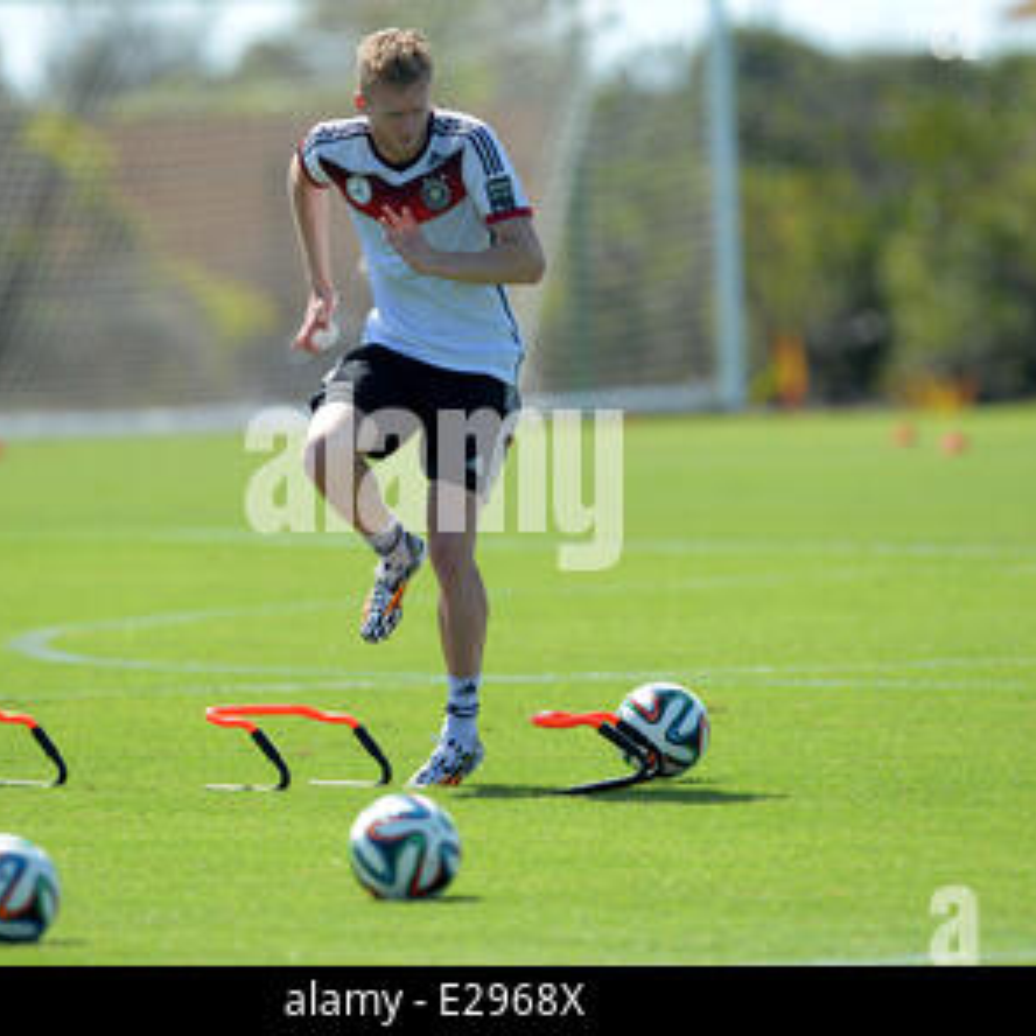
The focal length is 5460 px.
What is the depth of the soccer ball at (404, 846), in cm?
1395.7
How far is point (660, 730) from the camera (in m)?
17.91
